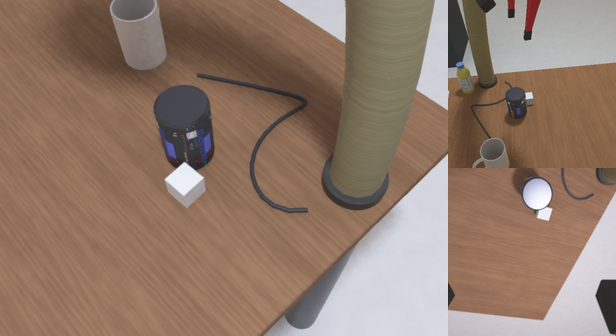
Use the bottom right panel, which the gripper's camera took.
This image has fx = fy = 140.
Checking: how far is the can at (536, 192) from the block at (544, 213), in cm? They're about 10.4 cm apart.
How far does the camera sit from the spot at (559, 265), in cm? It's about 56.4 cm away.
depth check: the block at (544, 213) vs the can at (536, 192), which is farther I think the block.
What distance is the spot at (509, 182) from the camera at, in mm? Depth: 404 mm.
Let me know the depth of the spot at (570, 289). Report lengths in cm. The spot at (570, 289) sits about 166.8 cm away.
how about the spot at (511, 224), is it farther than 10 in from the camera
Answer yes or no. Yes
